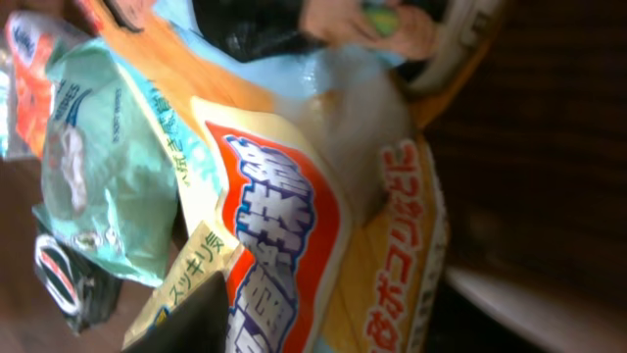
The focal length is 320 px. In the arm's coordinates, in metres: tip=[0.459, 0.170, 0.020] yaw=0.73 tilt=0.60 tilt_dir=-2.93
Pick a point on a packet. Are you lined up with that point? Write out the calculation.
Packet: at (83, 288)
Spot straight below the gripper: (309, 291)
Error right in the picture ≈ -0.172 m
Error up in the picture ≈ -0.051 m
Picture right, in the arm's axes = (cos(yaw), sin(yaw)) = (cos(0.73), sin(0.73)) = (0.745, 0.667)
Picture up, in the arm's axes = (-sin(yaw), cos(yaw)) = (-0.667, 0.745)
Move = error right × picture right + error up × picture up = -0.172 × (0.745, 0.667) + (-0.051) × (-0.667, 0.745) = (-0.094, -0.153) m
New position = tip + move = (0.459, 0.170) + (-0.094, -0.153) = (0.365, 0.017) m
Distance to move = √((-0.094)² + (-0.153)²) = 0.180 m
Lined up (within 0.02 m)? 0.180 ≥ 0.02, so no
